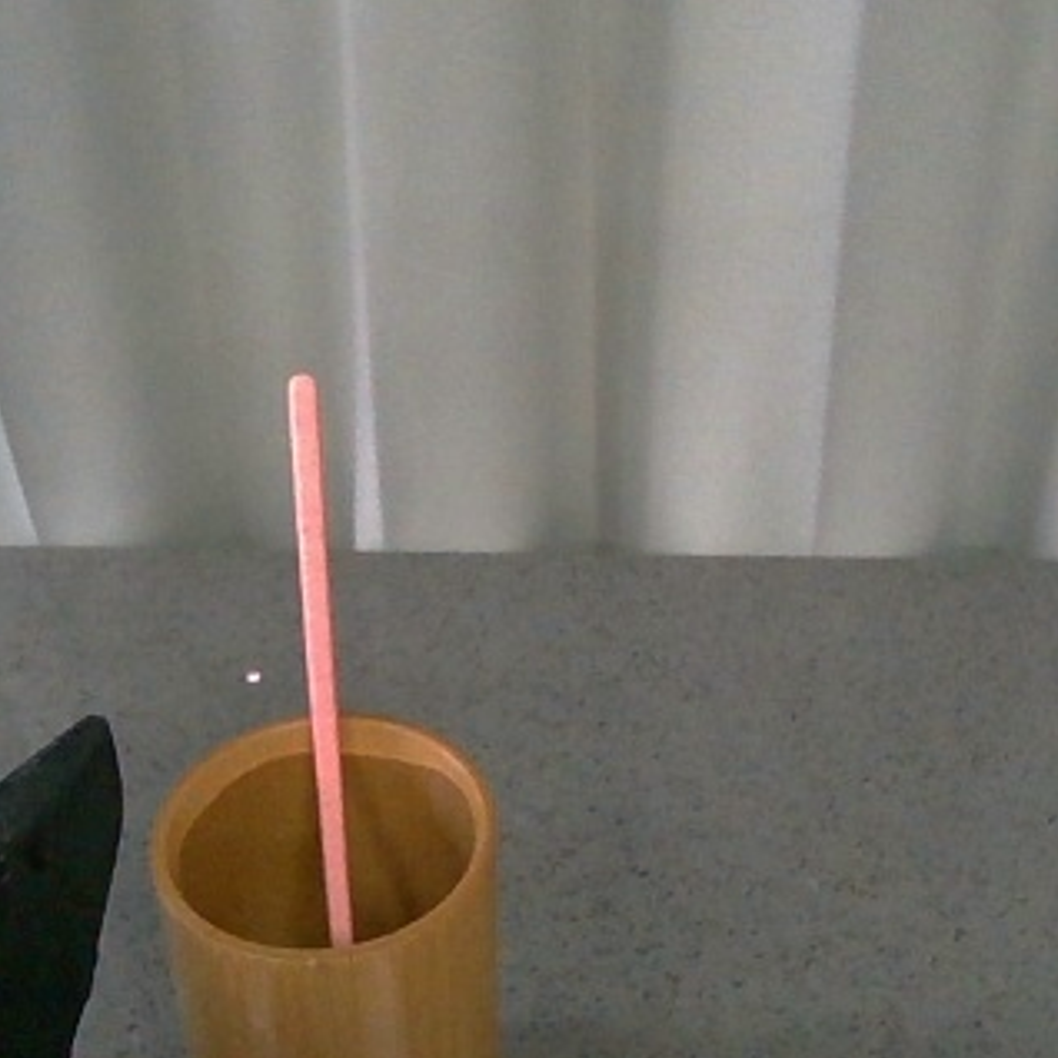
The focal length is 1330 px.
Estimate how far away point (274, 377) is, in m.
0.64
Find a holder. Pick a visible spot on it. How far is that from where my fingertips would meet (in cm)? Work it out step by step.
Where the fingertips would meet: pixel (634, 756), depth ~ 10.0 cm
Holder: pixel (324, 1023), depth ~ 28.6 cm
Forward = object depth - fingertip depth = 28.6 - 10.0 = 18.6 cm
Right of the fingertips ~ -5.3 cm
Down from the fingertips ~ 10.0 cm
Straight-line distance = sqrt(forward**2 + right**2 + down**2) = sqrt(18.6**2 + (-5.3)**2 + 10.0**2) = 21.8 cm
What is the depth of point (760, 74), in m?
0.53
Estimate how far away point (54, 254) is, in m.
0.57
